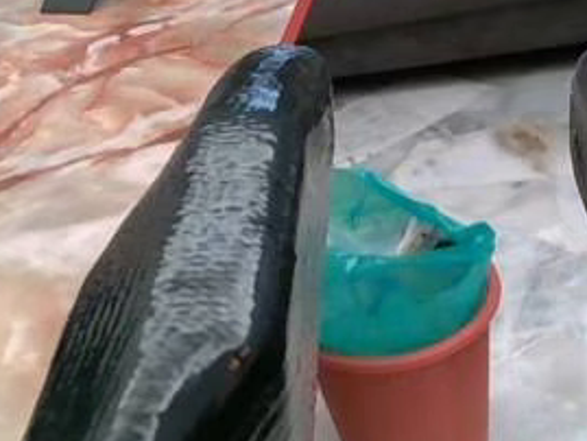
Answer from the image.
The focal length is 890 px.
Q1. Which is farther from the spot the photo was taken from, the spot at pixel column 49, row 247 or the bin at column 404, row 319?
A1. bin at column 404, row 319

Q2. How far is the spot at pixel column 145, row 221 from me, looking through this camera in inches? Leave out the unit.
A2. 2.6

Q3. what is distance of the spot at pixel column 73, row 182 to the camera
[inches] Leave out the unit.
A3. 18.2

